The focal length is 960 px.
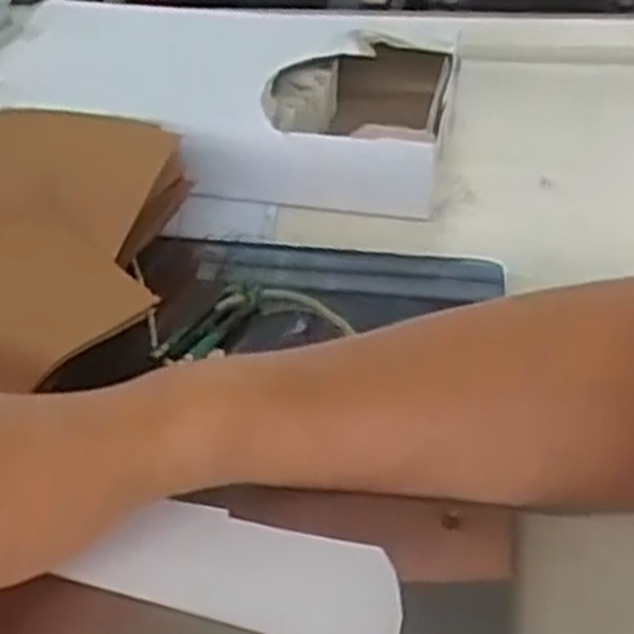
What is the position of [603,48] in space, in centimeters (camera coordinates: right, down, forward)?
(20.5, -19.4, 70.7)

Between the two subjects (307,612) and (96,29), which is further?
(96,29)

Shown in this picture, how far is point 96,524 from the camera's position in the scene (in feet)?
1.13

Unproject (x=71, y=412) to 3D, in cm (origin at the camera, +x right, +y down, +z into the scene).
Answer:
(-9.3, 3.6, 35.9)

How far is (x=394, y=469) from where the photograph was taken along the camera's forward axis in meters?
0.38

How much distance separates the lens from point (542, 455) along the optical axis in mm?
380

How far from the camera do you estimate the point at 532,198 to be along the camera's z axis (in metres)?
0.59

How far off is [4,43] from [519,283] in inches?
15.68

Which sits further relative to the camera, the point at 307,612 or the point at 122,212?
the point at 122,212

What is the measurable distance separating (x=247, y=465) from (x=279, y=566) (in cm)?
4.5

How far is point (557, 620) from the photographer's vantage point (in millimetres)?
383

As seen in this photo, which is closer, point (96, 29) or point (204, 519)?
point (204, 519)

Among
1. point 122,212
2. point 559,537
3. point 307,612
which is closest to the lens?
point 307,612

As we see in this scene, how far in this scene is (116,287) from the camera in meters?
0.43

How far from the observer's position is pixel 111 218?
46.3 cm

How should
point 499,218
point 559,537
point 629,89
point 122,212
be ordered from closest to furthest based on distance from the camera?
point 559,537, point 122,212, point 499,218, point 629,89

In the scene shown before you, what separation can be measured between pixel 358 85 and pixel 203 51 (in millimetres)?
130

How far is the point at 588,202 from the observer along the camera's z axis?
58.7 cm

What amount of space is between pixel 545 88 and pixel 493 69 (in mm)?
39

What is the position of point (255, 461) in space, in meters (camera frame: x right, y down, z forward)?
(-0.024, 0.054, 0.366)

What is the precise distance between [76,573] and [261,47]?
0.46 metres

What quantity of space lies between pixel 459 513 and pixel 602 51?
434 mm

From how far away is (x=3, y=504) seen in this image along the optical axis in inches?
12.95
